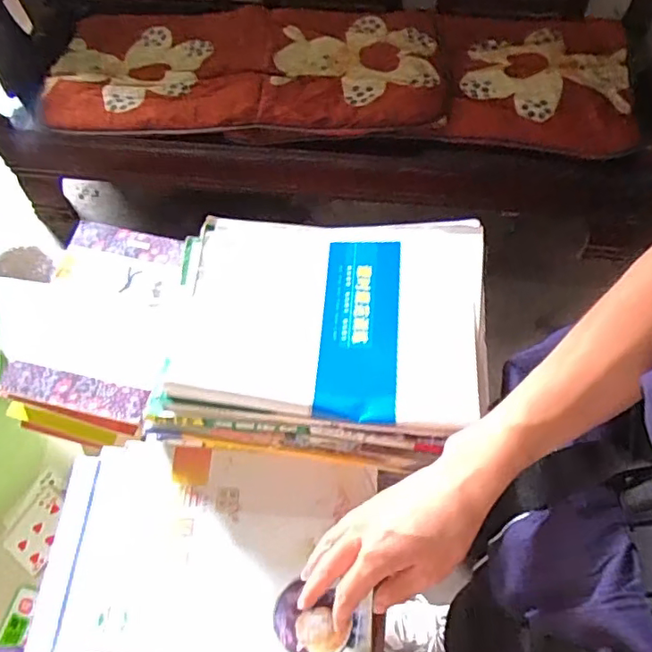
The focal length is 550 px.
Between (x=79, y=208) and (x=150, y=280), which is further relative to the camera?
(x=79, y=208)

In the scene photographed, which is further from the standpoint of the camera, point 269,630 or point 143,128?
point 143,128

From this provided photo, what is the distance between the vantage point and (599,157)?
4.050ft

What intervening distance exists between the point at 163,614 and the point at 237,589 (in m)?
0.068

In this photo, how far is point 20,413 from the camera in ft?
2.106

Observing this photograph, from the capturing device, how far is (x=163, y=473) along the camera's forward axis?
1.783 ft

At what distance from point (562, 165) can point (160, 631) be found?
1.210 metres

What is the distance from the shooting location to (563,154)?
4.099 ft

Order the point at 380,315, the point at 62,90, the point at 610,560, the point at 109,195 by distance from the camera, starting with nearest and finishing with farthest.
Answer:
the point at 610,560 → the point at 380,315 → the point at 62,90 → the point at 109,195

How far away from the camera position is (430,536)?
0.384m

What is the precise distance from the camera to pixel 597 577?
372 millimetres

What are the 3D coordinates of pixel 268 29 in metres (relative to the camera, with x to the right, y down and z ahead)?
(-0.140, -0.720, 1.334)

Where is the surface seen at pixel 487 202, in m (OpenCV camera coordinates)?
(0.392, -0.301, 1.334)

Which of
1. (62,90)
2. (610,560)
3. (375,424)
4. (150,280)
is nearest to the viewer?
(610,560)

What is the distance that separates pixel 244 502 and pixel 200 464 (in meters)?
0.056

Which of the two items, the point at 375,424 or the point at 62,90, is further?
the point at 62,90

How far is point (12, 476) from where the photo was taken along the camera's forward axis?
73.6 centimetres

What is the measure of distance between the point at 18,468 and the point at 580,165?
49.26 inches

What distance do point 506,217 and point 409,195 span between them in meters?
0.265

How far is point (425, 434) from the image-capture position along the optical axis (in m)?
0.479

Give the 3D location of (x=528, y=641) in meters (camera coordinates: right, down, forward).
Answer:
(0.169, 0.263, 0.462)

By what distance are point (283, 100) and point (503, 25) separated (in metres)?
0.617

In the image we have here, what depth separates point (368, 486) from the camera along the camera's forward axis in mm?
544
